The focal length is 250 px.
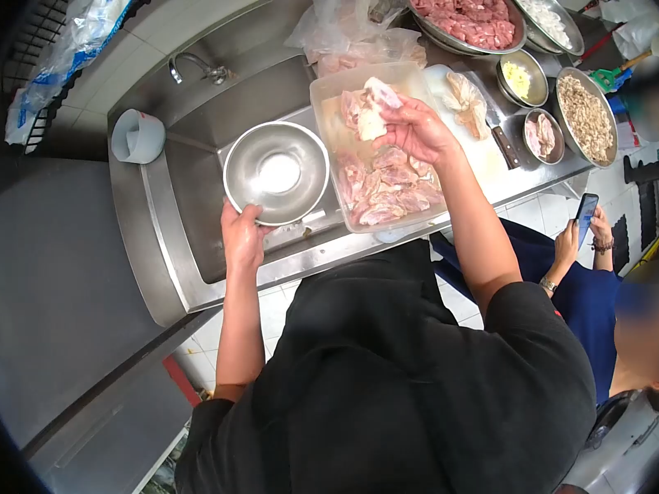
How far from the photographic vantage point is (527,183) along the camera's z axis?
1.720 feet

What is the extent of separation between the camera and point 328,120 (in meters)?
0.529

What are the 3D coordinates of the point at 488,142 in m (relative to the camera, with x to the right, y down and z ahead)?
(0.398, -0.263, 0.504)

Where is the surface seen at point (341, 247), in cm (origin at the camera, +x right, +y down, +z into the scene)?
(3.0, 0.2, 61.8)

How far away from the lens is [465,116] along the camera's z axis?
486 millimetres

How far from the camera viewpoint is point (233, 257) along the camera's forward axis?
369 mm

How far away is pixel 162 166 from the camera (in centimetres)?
63.0

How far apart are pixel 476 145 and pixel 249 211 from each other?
54.5 centimetres

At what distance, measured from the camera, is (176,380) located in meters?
1.634

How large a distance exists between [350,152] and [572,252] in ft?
1.884

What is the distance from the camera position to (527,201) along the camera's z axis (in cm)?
127.9

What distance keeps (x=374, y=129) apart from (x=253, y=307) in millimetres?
344

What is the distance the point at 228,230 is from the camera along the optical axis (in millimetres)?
372

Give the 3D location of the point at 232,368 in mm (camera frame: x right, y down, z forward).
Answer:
(-165, 205, 370)

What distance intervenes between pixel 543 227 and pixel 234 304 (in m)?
1.789

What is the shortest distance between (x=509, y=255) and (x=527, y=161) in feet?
1.320

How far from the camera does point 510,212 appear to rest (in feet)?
4.192
